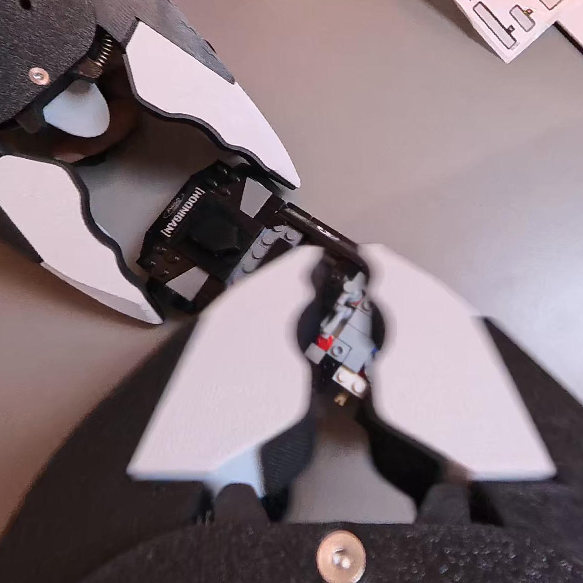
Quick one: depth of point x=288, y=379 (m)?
0.080 metres
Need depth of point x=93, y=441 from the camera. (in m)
0.073 metres
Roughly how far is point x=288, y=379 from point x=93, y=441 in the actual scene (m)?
0.034 metres
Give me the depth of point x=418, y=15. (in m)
0.231 metres
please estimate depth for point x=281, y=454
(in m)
0.071 metres
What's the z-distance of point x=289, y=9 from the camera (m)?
0.248 metres
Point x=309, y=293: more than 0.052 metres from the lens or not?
yes
